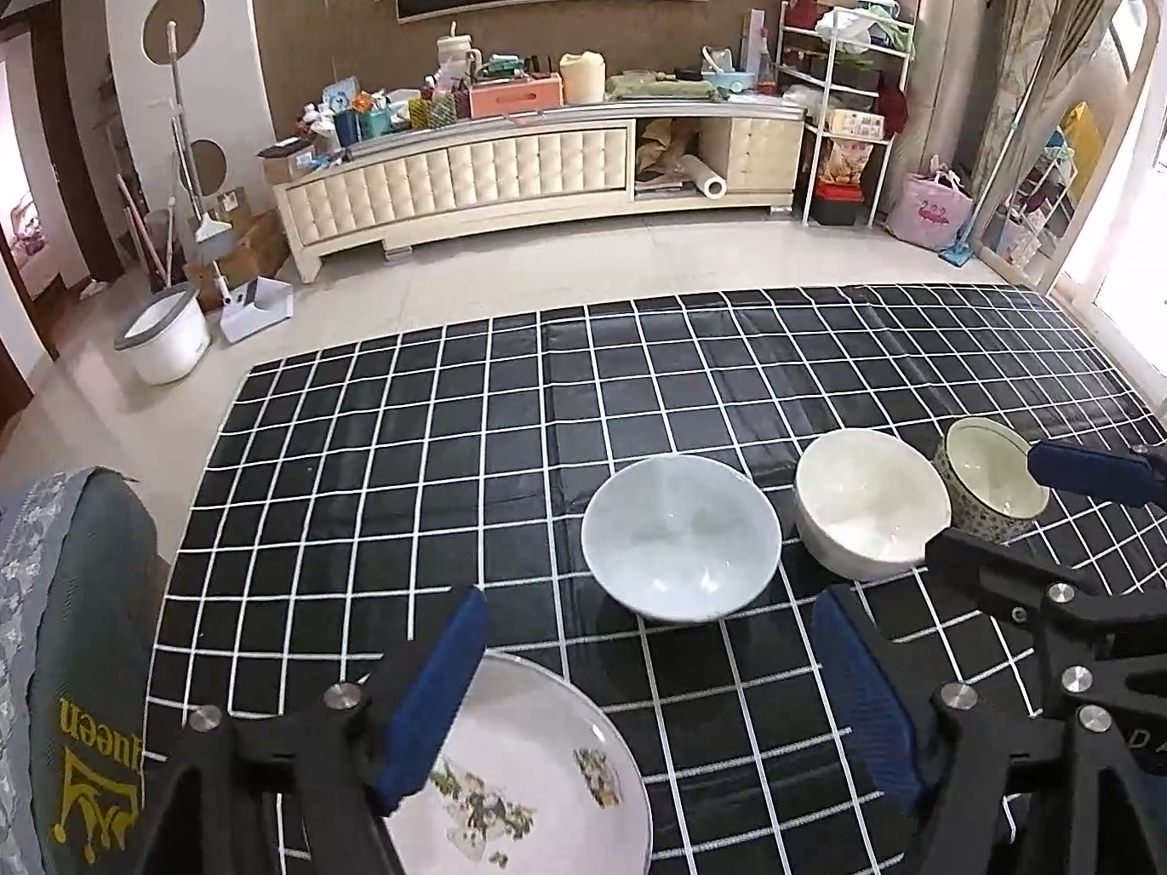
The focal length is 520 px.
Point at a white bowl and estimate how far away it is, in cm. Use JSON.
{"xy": [679, 536], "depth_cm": 32.6}
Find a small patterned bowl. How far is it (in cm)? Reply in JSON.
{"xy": [981, 455], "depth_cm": 36.6}
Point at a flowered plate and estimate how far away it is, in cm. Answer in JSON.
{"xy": [523, 847], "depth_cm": 19.6}
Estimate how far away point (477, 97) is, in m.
1.13
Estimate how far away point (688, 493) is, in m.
0.32
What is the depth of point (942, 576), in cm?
12.5
